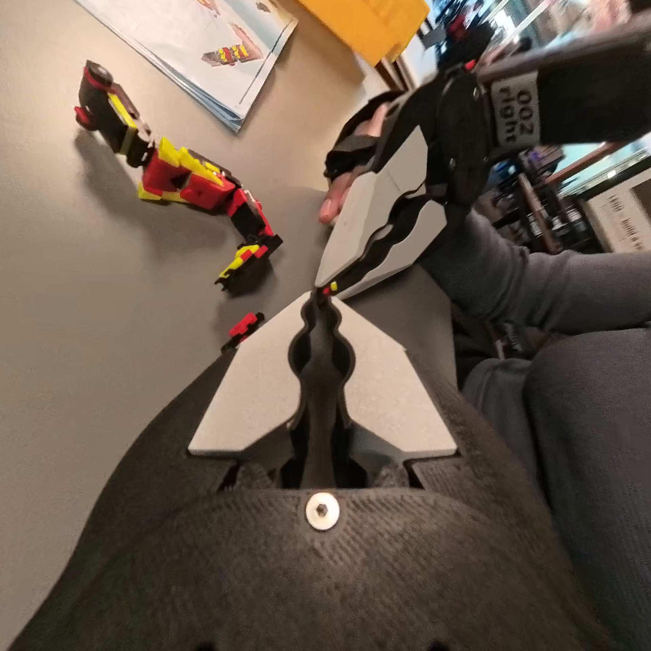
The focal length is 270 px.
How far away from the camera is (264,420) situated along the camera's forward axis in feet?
0.233

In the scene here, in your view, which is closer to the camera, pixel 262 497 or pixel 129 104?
pixel 262 497

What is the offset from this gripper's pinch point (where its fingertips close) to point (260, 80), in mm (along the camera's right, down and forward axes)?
(-52, -182, 68)

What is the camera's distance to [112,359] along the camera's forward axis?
0.105 meters

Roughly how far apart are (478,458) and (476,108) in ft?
0.667

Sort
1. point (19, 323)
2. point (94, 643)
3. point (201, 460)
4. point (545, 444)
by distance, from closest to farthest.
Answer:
point (94, 643) → point (201, 460) → point (19, 323) → point (545, 444)

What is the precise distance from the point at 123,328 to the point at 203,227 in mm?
71

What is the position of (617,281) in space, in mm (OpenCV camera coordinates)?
(325, -49, 303)

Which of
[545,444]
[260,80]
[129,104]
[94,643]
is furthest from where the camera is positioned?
[545,444]

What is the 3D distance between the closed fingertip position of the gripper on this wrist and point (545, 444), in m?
0.282

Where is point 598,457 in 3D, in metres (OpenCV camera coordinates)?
(0.228, 0.110, 0.228)

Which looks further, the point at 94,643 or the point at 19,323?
the point at 19,323

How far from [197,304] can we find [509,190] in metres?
5.224

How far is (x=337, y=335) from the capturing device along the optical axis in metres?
0.104

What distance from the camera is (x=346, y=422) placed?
72 millimetres

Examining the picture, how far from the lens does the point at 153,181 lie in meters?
0.127

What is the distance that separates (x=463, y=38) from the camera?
12.740ft

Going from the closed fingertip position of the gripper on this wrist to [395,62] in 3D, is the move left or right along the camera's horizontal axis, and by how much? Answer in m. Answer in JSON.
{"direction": "right", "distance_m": 0.149}

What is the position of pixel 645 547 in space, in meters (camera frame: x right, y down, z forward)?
(0.221, 0.154, 0.189)

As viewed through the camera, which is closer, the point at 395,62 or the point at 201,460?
the point at 201,460

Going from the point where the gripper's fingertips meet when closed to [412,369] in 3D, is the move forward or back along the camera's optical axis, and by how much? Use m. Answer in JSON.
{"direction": "back", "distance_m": 0.065}

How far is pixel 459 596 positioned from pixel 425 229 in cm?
17.2

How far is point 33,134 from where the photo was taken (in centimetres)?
11.4

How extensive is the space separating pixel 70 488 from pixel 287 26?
419 mm

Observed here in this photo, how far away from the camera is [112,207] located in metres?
0.124

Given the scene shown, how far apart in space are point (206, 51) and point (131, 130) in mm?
135

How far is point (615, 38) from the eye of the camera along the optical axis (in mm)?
115
